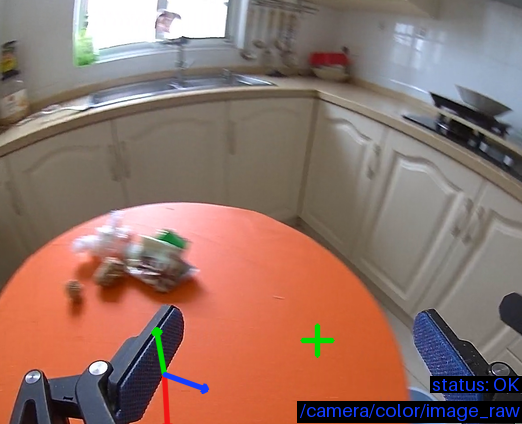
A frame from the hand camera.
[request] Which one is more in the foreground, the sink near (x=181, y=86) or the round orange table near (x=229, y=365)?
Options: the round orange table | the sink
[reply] the round orange table
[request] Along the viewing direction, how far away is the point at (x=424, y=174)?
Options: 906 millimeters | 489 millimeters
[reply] 906 millimeters
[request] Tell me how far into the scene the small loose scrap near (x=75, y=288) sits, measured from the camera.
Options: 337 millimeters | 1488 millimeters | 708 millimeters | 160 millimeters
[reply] 337 millimeters
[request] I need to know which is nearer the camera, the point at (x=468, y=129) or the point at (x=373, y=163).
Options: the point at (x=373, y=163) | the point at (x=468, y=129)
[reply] the point at (x=468, y=129)
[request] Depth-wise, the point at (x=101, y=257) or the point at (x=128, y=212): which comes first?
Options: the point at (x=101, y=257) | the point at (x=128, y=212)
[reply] the point at (x=101, y=257)
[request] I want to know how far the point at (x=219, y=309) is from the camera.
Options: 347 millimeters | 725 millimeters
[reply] 347 millimeters
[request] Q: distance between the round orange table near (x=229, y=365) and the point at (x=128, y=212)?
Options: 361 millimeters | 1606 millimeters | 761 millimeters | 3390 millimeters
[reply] 361 millimeters
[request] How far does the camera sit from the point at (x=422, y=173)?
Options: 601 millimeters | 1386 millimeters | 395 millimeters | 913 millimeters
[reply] 913 millimeters
